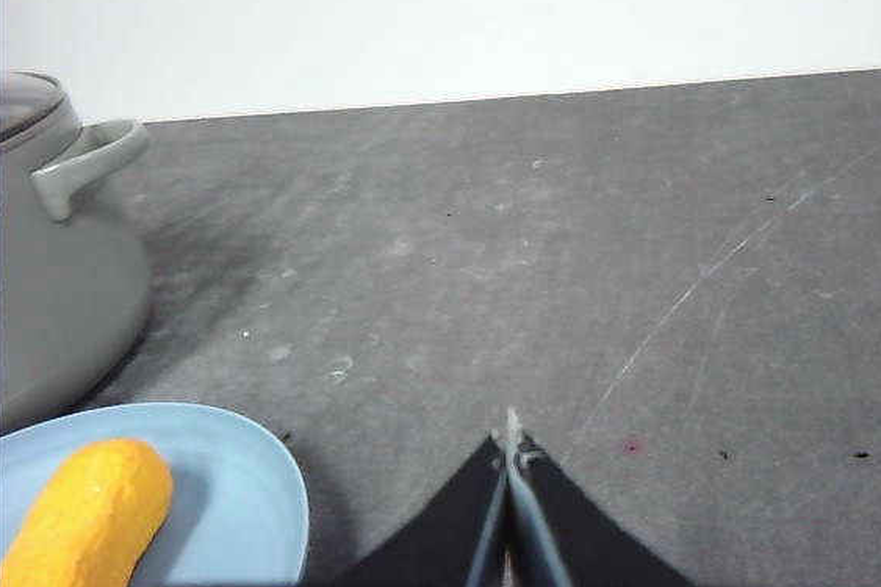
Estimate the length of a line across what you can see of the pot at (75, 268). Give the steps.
Actual span: about 14.3 cm
Opposite edges: (73, 113), (73, 401)
Span in the image = 401 - 113 = 288 px
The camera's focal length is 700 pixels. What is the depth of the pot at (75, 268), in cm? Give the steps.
Depth = focal length * actual span / span in the image = 700 * 14.3 / 288 = 34.8 cm
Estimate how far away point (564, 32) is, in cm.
70.3
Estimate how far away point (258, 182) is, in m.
0.62
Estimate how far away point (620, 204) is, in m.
0.51
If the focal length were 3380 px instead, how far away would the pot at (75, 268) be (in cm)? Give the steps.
Depth = focal length * actual span / span in the image = 3380 * 14.3 / 288 = 167.8 cm
